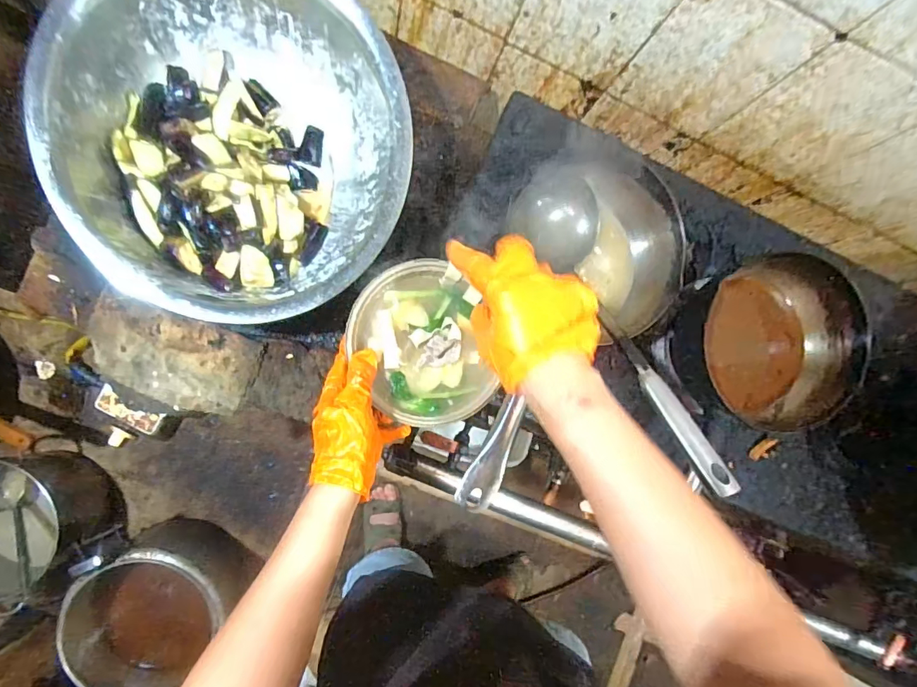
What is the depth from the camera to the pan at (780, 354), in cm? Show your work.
Edge pixels: (667, 345), (870, 345)
Physical span across the view ≈ 24.3 cm
Apparent span = 870 - 667 = 203 px
Focal length ≈ 480 px
Distance = focal length · physical span / apparent span = 480 · 24.3 / 203 = 57.5 cm
